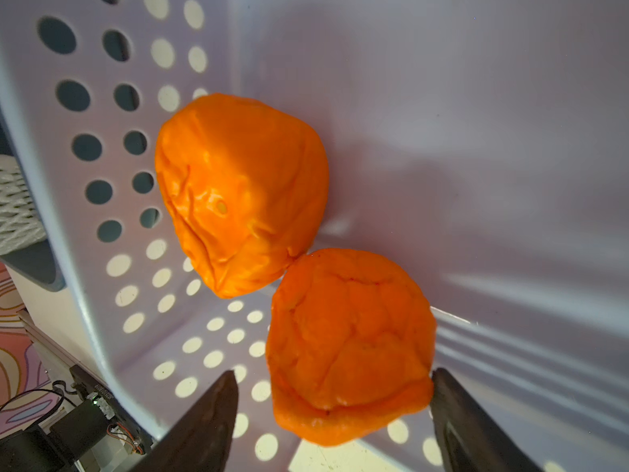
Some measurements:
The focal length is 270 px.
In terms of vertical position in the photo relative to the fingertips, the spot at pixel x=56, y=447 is further down.
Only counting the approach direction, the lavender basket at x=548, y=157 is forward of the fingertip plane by 2.9 centimeters.
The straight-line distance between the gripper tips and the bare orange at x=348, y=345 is 1.8 centimeters.
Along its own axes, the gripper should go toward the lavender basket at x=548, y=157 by 7.0 centimeters to the right and 6.8 centimeters up.
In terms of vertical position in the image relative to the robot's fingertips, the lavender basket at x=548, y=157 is further up.
